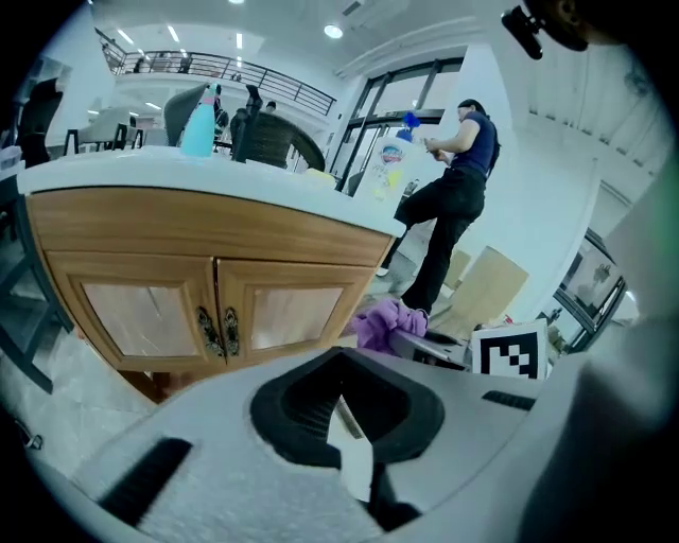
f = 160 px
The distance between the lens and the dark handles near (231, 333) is 23.7 centimeters.
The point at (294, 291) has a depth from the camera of 26.6 centimeters.
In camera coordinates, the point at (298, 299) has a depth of 28.4 centimeters.
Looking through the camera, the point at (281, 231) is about 18.9 centimeters away.
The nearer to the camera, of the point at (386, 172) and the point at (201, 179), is the point at (201, 179).
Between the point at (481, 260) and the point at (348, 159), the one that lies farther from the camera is the point at (348, 159).
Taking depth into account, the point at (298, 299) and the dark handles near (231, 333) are 13.4 centimeters apart.
